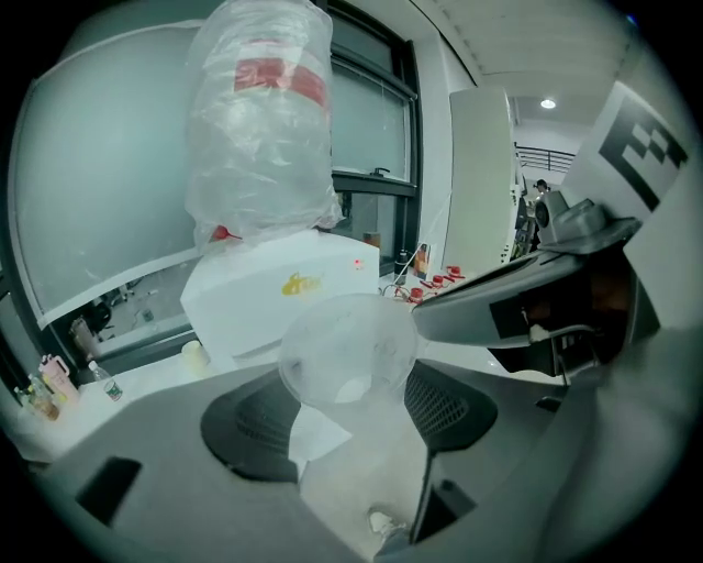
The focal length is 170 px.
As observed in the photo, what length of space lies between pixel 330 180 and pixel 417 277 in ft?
3.675

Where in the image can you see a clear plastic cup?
[346, 354]

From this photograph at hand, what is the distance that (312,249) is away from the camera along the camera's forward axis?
23.8cm

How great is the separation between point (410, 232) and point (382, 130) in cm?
83.4

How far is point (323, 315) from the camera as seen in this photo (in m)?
0.099

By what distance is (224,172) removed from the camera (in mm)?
151

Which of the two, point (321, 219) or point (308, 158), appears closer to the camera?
point (308, 158)

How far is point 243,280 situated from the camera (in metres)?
0.169

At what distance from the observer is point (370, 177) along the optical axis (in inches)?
35.82

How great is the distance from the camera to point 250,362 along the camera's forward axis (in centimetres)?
20.6

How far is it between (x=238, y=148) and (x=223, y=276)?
0.501ft

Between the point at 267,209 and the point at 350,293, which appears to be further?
the point at 350,293

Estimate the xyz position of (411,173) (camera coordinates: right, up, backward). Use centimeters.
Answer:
(47.4, 85.0, -115.3)

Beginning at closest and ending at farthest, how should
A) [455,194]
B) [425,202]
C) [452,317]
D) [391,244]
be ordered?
[452,317] < [455,194] < [425,202] < [391,244]

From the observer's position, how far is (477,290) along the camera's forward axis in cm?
7.5

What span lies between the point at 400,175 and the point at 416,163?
180 millimetres

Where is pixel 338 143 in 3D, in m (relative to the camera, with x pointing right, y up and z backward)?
(-0.071, 0.740, -0.753)

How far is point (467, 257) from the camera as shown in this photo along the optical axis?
1.082 m
